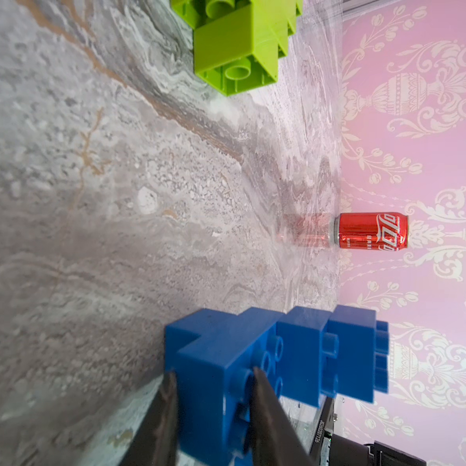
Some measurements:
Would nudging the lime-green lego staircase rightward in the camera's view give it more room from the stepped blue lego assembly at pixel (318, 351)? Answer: no
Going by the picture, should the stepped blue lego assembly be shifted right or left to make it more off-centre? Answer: right
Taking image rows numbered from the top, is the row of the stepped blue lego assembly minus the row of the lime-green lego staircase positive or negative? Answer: positive
